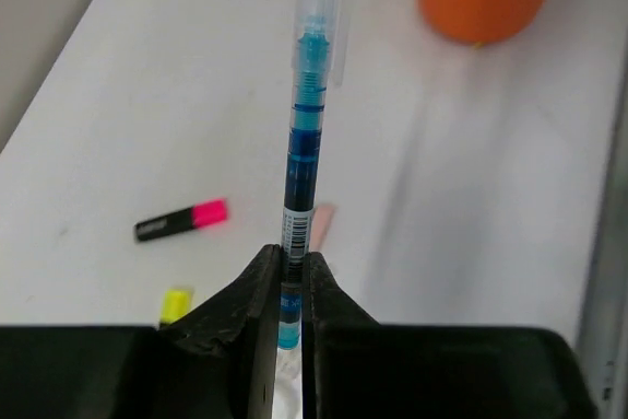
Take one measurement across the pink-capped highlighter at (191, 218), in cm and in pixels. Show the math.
True size ≈ 10.7 cm
Opposite edges: (135, 235), (226, 208)
Apparent size = √((226 − 135)² + (235 − 208)²) = 95 px
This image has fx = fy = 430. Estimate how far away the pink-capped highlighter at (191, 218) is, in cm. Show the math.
Distance = focal length × true size / apparent size = 430 × 10.7 / 95 = 48.4 cm
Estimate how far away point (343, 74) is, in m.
0.515
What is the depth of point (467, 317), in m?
0.408
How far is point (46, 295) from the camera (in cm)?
47.8
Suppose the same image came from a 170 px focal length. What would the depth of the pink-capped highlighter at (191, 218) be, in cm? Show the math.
Distance = focal length × true size / apparent size = 170 × 10.7 / 95 = 19.1 cm
